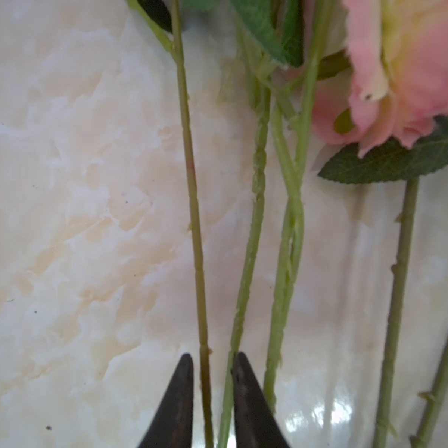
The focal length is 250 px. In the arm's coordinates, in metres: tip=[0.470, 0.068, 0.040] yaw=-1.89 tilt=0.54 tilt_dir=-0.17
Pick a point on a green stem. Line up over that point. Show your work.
Green stem: pixel (398, 269)
Where the gripper would land: (213, 340)
Offset right in the image ≈ 0.086 m
Offset up in the image ≈ 0.032 m
Image right, in the arm's axes = (cos(yaw), sin(yaw)) = (cos(-1.89), sin(-1.89)) = (-0.314, -0.949)
Image up, in the arm's axes = (-sin(yaw), cos(yaw)) = (0.949, -0.314)
Move = offset right × image right + offset up × image up = 0.086 × (-0.314, -0.949) + 0.032 × (0.949, -0.314) = (0.003, -0.092) m
New position = tip + move = (0.470, 0.068) + (0.003, -0.092) = (0.473, -0.024) m
Distance to move = √(0.003² + (-0.092)²) = 0.092 m
Already lined up (within 0.02 m)? 0.092 ≥ 0.02, so no
